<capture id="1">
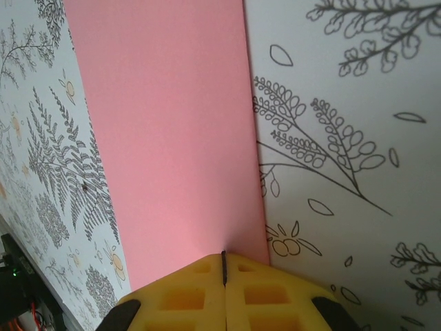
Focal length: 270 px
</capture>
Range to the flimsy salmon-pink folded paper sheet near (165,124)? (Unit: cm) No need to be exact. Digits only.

9

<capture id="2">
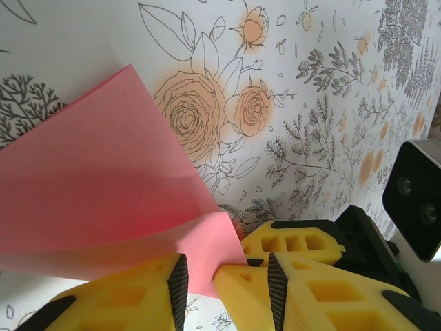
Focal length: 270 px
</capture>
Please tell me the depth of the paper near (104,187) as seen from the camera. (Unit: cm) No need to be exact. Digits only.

9

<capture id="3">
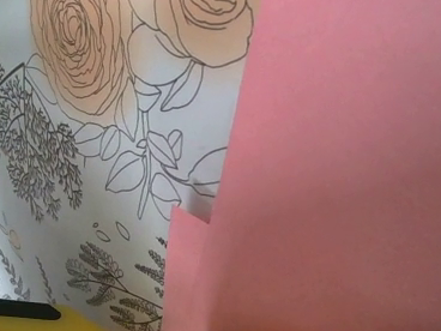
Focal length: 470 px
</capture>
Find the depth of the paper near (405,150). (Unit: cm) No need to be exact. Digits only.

6

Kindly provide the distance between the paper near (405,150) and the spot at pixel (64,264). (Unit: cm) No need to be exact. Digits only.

11

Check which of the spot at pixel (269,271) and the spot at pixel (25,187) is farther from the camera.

spot at pixel (25,187)

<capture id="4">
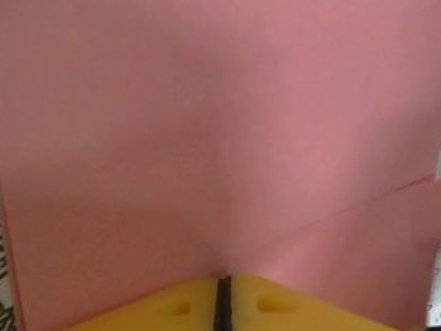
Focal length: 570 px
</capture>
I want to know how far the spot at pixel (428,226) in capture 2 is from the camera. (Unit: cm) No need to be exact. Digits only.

11

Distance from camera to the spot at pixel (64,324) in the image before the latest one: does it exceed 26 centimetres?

no

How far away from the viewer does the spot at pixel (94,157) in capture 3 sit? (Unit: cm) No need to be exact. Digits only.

11

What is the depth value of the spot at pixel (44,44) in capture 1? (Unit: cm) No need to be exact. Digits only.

14

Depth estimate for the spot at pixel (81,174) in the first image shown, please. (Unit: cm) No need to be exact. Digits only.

16

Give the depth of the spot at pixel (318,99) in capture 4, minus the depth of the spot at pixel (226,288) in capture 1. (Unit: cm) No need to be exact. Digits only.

3

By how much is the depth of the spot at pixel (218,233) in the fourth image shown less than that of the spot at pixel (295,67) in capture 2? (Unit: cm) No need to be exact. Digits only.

7

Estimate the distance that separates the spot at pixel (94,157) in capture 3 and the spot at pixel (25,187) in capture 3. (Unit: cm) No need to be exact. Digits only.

5

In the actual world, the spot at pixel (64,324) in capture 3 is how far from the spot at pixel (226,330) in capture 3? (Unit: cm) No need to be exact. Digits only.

5

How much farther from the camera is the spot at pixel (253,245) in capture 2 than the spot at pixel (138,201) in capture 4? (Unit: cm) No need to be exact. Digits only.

6

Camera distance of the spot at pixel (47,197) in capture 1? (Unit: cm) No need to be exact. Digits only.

22

